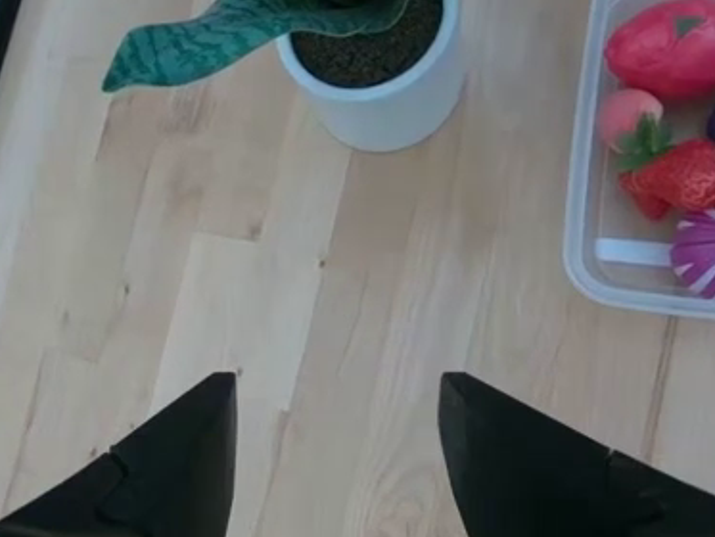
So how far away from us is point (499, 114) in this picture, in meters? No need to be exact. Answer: 0.38 m
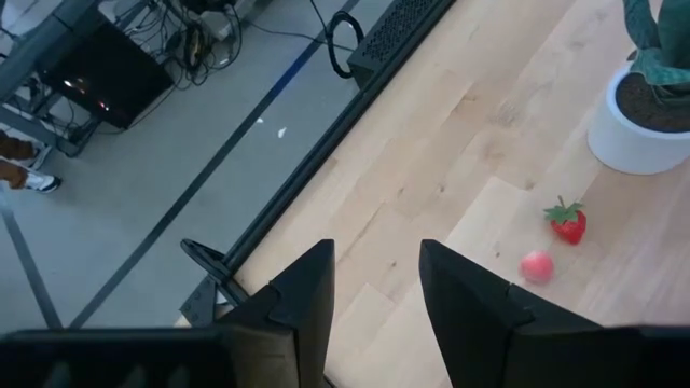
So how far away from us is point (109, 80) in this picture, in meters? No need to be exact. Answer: 1.96 m
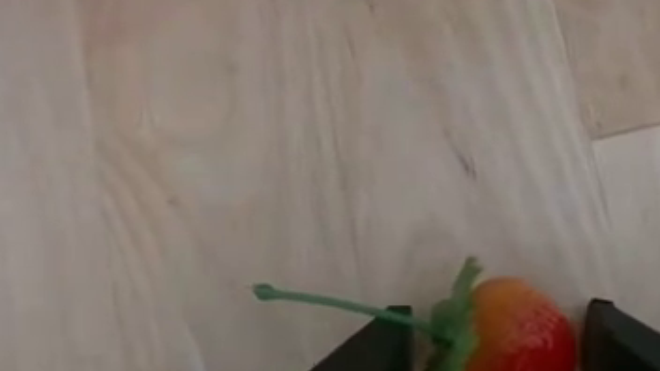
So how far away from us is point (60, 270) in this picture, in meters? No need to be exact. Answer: 0.12 m
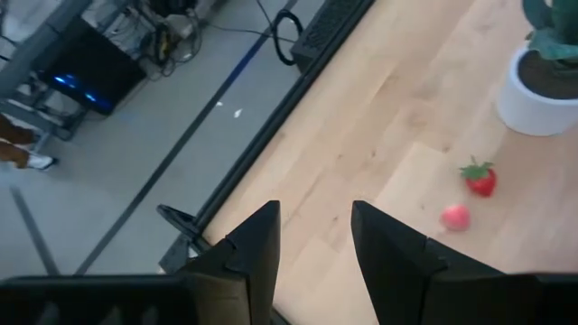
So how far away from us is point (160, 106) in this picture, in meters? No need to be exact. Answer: 2.01 m
